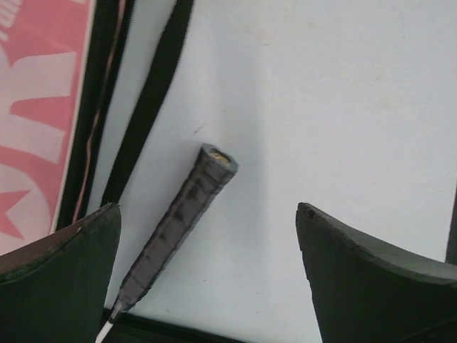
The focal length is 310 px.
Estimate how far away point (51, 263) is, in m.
0.08
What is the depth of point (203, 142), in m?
0.23
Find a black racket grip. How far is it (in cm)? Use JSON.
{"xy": [215, 168], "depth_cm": 20.7}
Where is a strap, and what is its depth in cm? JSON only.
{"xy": [162, 69], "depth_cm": 22.2}
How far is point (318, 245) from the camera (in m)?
0.12
